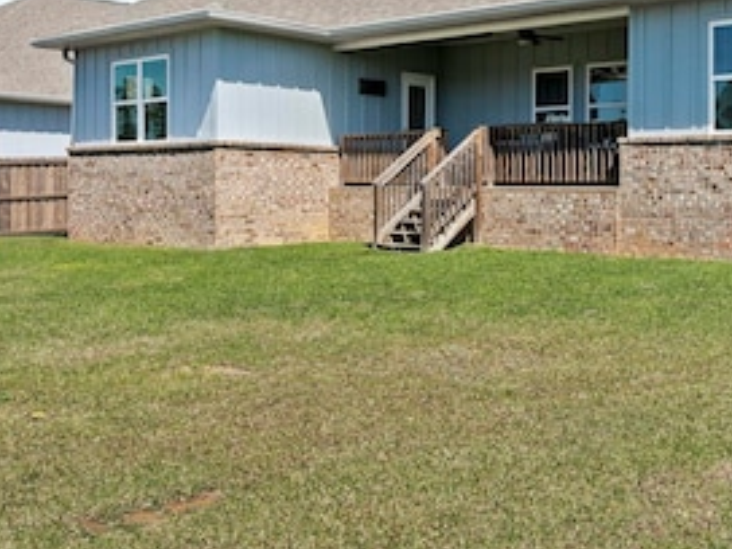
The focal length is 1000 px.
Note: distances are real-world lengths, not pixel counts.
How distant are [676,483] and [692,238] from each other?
908cm

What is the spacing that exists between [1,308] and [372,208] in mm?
7467

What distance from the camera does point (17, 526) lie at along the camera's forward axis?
450cm

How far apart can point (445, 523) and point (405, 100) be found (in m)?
15.8

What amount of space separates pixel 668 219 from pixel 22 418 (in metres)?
9.54

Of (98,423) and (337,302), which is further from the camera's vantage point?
(337,302)

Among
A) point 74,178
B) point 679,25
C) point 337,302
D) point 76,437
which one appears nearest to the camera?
point 76,437

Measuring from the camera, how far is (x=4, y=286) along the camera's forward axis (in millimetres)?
12764

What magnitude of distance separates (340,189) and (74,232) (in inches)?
215

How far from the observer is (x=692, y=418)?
18.8 feet

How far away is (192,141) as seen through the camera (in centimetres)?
1744

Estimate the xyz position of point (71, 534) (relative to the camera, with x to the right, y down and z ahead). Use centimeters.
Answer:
(-121, 106, 438)

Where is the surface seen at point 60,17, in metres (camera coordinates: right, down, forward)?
(-8.78, -7.46, 29.28)

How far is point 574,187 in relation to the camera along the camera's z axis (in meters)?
14.5

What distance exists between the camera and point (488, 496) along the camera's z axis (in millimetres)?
4606

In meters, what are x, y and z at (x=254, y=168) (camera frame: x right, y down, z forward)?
(-1.90, -1.86, 17.41)

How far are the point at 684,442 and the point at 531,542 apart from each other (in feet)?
5.26

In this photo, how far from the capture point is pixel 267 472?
5104 millimetres

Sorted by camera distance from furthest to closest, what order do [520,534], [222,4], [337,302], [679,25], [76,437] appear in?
[222,4], [679,25], [337,302], [76,437], [520,534]

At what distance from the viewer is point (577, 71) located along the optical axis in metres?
17.6

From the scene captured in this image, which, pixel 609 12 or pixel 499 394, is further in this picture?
pixel 609 12

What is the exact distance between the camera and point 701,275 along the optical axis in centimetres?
1127

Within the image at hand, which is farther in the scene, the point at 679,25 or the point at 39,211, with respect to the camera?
the point at 39,211
